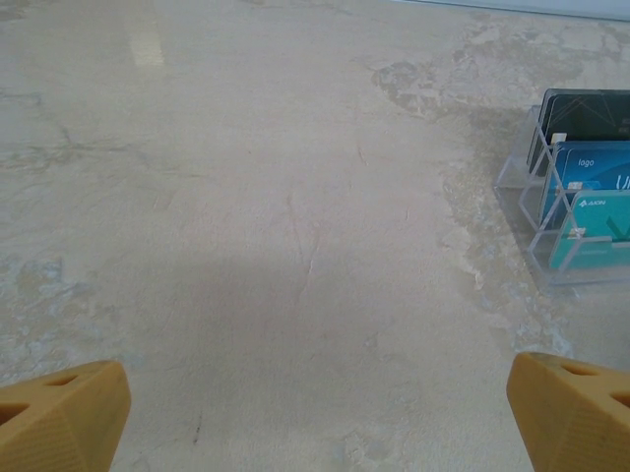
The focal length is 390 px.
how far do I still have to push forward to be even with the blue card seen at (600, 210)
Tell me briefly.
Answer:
6.3 inches ahead.
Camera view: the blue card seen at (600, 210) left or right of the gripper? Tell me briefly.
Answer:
Hmm, right.
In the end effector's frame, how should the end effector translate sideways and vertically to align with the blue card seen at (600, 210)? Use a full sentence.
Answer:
It's 7.3 inches right and 0.9 inches down in the gripper's frame.
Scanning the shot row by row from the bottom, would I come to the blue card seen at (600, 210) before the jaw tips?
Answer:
No.
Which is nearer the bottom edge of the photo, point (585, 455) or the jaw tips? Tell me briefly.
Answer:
Point (585, 455) is nearer the bottom of the photo than the jaw tips.
